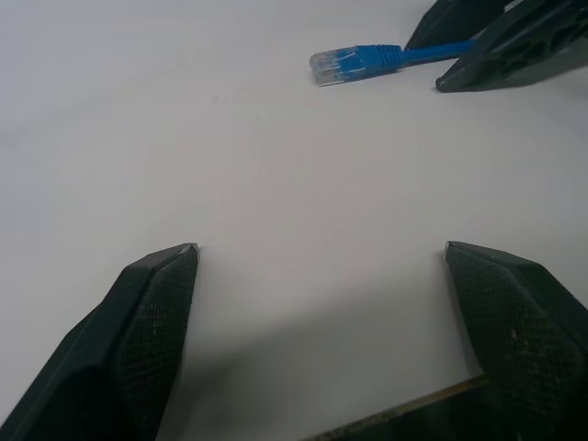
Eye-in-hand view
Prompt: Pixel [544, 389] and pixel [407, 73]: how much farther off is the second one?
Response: 9.3 centimetres

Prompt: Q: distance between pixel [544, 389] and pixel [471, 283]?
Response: 2.7 centimetres

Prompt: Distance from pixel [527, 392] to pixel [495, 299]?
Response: 1.8 centimetres

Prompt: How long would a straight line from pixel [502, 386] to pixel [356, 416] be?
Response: 3.2 centimetres

